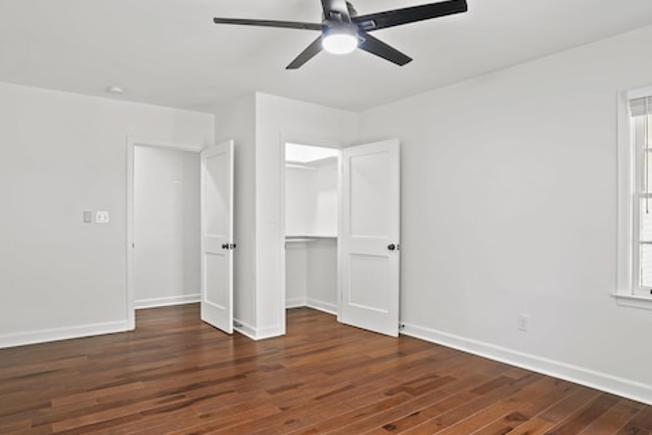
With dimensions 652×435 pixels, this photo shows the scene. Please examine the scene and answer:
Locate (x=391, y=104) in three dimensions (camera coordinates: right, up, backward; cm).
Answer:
(73, 125, -486)

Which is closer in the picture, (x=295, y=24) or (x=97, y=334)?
(x=295, y=24)

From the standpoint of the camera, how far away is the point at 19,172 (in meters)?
4.29

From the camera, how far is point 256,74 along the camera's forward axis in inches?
156

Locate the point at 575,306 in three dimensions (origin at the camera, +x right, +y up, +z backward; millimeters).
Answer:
(1904, -680, -3239)

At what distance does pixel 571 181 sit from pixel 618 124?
49 centimetres

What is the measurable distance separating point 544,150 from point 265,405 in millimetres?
2871

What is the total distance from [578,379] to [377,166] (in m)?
2.72

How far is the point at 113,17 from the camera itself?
2886mm

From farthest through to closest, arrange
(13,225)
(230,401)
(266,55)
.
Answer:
(13,225) → (266,55) → (230,401)

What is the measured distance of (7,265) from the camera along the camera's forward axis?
4.19 metres

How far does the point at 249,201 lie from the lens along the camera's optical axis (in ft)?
15.0

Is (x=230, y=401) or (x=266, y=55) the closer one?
(x=230, y=401)

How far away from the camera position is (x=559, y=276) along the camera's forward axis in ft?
11.0

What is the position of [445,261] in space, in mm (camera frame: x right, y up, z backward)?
(1180, -434, -4221)

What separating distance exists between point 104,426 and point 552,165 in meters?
3.63

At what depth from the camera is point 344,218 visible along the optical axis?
199 inches

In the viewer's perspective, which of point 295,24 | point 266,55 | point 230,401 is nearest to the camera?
point 295,24

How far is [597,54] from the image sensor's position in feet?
10.4

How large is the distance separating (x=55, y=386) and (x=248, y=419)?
5.29 ft

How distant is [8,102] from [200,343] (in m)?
2.97

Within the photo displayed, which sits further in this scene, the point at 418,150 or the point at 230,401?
the point at 418,150

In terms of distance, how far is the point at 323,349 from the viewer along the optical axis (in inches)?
160
